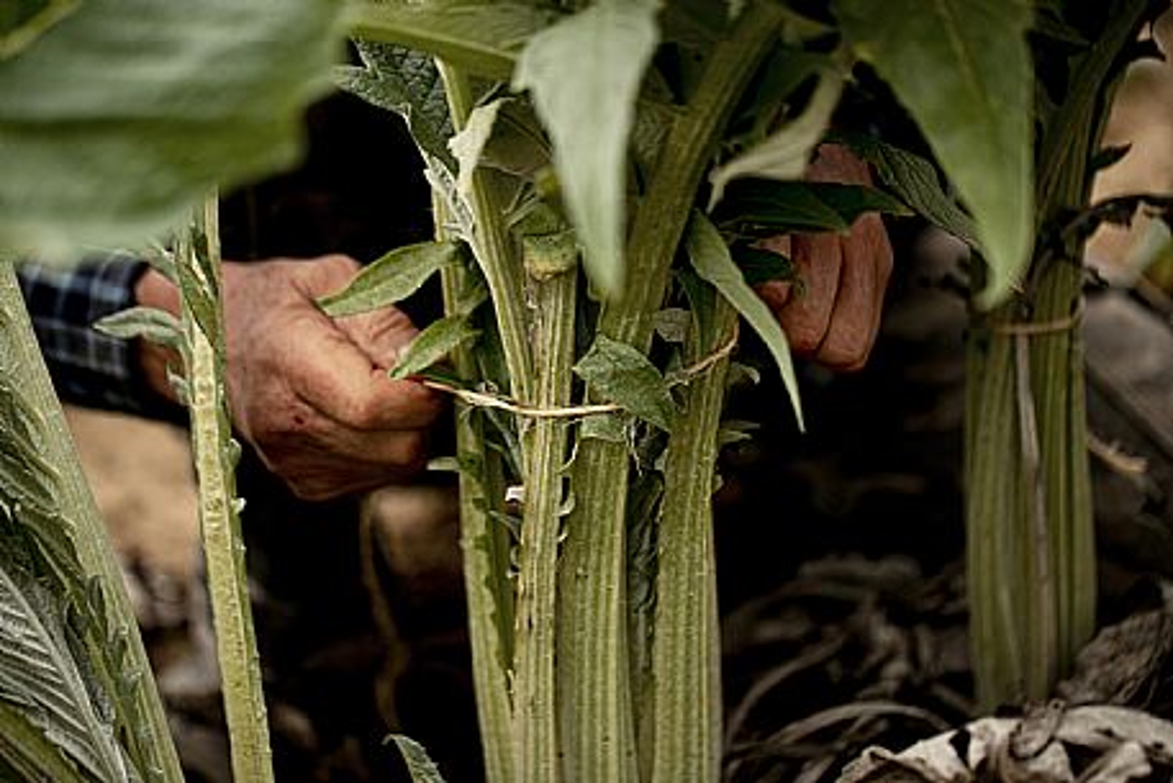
straight-line distance the green leaf at <740, 299> to the spot at <553, 604>	1.0 ft
spatial distance the spot at <73, 591> to the spot at <314, 57>	1.8 ft
depth at the spot at <73, 591>	5.4 ft
